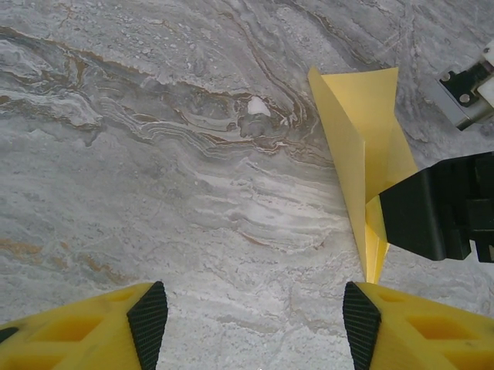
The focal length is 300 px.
Could you work out how far sideways the hand needs to shift to line up with the yellow paper @ (373, 159), in millimetres? A rough figure will do. Format: JSON Positive means right. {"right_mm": 115}
Along the direction of approach, how far does the yellow paper @ (373, 159) lie ahead of the tips, in millimetres? A rough figure will do. Format: JSON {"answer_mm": 207}
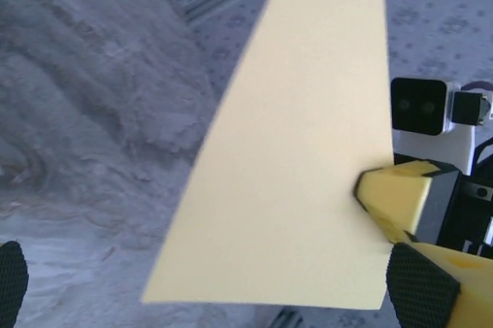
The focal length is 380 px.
Could you work out how far sideways the hand needs to shift to line up with the paper @ (270, 227), in millimetres? A rough figure will do. Format: JSON Count right as positive. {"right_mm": 32}
Along the direction of approach, how far does the paper @ (270, 227) lie ahead of the tips, in millimetres? A rough figure will do. Format: JSON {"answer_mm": 80}
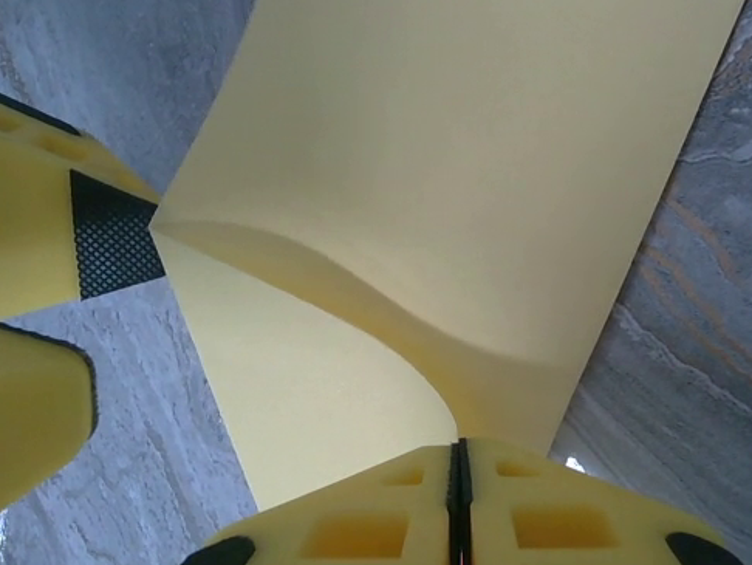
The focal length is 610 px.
Could you work out how far sideways the hand needs to shift to line up with the yellow paper @ (440, 141), in millimetres? A rough figure will do. Format: JSON Count right as positive. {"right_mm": -4}
Along the direction of approach, how far does the yellow paper @ (440, 141) lie ahead of the tips, in millimetres? A rough figure will do. Format: JSON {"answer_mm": 45}
